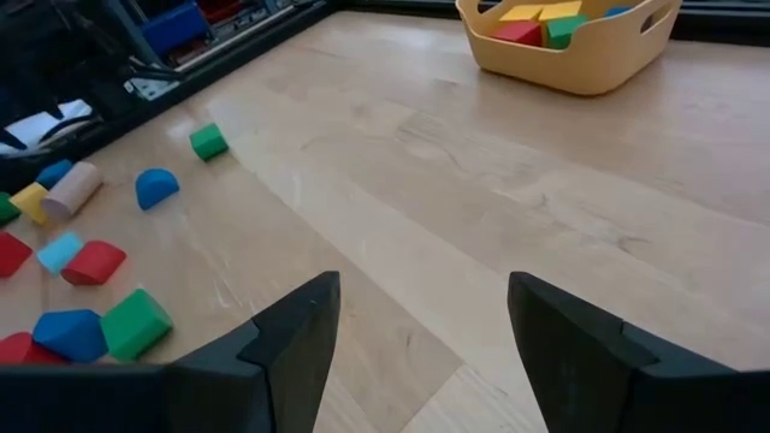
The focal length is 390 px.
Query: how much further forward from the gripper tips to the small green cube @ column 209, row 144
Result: About 11.6 in.
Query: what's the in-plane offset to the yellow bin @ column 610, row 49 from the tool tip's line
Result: 5.3 in right and 2.7 in up.
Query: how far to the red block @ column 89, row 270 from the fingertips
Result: About 12.0 in.
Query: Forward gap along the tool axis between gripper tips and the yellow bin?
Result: About 7.0 in.
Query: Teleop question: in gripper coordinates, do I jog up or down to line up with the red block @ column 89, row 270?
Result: Down.
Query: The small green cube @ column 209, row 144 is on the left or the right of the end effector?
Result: Left.
